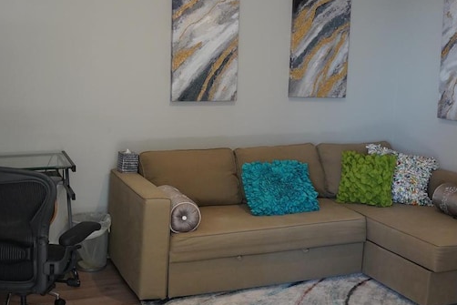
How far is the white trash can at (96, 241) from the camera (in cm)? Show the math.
Edge pixels: (90, 212), (98, 271)
Real span ≈ 41.0 cm
Span in the image = √((98 - 90)² + (271 - 212)²) = 60 px
Focal length ≈ 600 px
Depth = focal length × real span / span in the image = 600 × 41.0 / 60 = 410.0 cm
